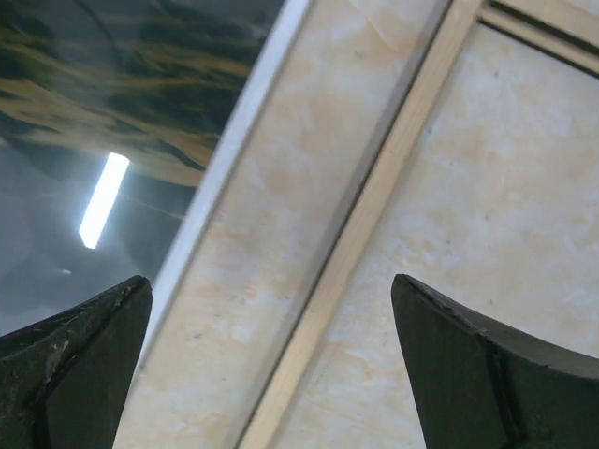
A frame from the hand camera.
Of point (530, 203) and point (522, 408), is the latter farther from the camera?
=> no
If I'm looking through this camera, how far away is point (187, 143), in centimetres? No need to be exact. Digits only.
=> 25
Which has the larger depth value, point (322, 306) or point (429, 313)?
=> point (322, 306)
